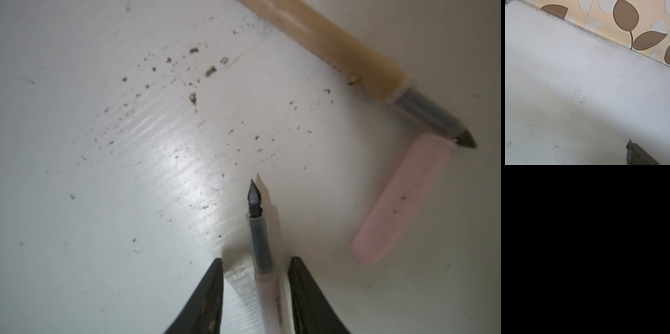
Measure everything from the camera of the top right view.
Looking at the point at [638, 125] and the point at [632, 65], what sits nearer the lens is the point at [638, 125].
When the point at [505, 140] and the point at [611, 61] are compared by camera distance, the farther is the point at [611, 61].
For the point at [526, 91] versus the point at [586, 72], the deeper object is the point at [586, 72].
